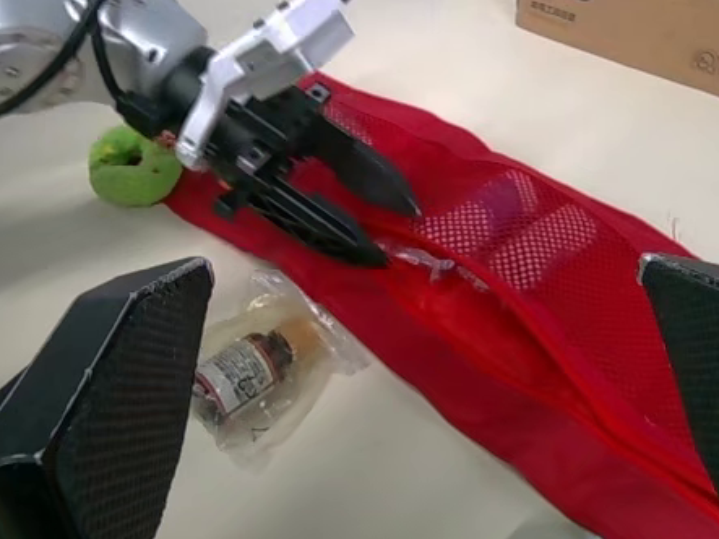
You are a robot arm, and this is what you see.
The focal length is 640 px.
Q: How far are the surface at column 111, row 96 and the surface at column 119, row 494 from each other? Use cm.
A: Around 28 cm
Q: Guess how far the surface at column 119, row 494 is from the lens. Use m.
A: Around 0.07 m
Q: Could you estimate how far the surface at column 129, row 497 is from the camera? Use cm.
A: Around 7 cm
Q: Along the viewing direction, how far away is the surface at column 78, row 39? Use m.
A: Around 0.28 m
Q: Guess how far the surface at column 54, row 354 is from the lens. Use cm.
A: Around 7 cm
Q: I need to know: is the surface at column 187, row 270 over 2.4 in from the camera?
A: Yes
